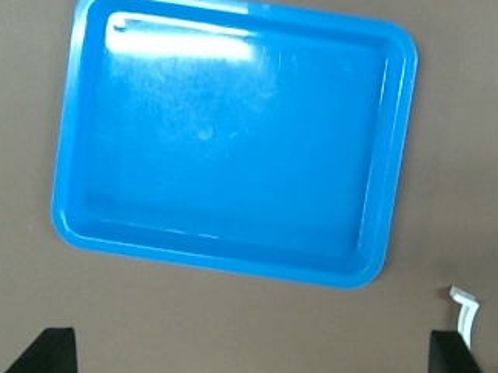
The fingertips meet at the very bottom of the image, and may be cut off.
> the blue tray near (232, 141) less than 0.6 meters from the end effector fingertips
yes
